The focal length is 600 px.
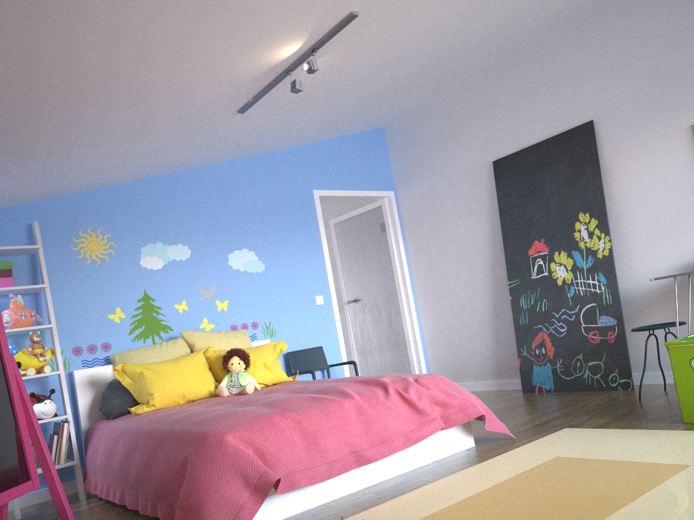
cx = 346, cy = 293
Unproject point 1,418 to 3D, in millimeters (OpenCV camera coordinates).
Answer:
(-1294, 469, 2249)

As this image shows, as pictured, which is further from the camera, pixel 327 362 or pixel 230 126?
pixel 327 362

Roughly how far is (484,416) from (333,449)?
933mm

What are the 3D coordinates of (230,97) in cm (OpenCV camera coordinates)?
(-67, -114, 347)

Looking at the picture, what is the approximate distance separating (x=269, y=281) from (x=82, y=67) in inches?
116

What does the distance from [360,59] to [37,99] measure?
1.89 m

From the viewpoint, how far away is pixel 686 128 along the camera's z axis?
404 cm

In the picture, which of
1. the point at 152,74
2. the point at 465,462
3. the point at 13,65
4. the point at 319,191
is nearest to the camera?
the point at 13,65

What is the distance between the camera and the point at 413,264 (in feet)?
20.4

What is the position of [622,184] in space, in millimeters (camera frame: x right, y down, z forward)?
(2030, -800, 4421)

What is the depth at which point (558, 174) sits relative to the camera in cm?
475

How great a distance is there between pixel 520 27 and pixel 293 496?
3582 mm

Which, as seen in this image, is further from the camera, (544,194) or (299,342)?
(299,342)

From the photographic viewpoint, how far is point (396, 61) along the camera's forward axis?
157 inches

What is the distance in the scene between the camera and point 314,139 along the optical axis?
5.60 m

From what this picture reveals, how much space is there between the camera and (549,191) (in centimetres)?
481

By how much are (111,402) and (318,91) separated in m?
2.48

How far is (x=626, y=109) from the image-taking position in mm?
4347

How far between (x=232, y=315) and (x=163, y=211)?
993mm

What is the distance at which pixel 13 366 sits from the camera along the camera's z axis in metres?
2.39

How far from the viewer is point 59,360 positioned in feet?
12.8

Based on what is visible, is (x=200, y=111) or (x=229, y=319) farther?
(x=229, y=319)

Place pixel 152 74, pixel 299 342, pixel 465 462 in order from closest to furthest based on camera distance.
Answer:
pixel 152 74 < pixel 465 462 < pixel 299 342
